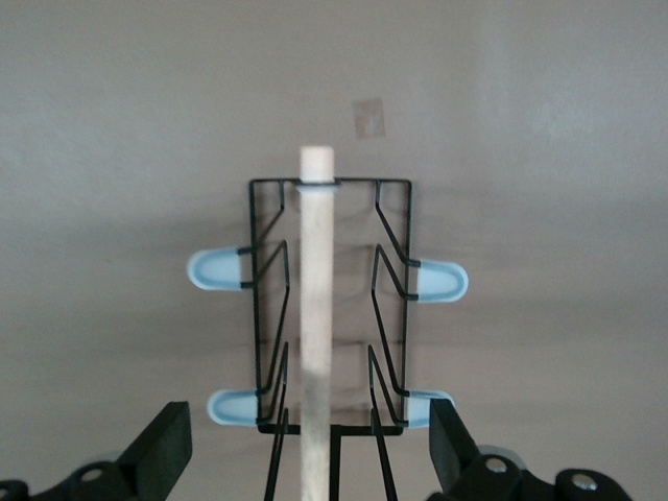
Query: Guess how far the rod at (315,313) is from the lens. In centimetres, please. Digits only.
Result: 17.1
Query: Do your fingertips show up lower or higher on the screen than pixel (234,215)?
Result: lower
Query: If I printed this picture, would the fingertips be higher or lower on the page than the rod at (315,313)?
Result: lower
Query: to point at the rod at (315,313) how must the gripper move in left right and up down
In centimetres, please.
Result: 0.1 right; 3.7 up
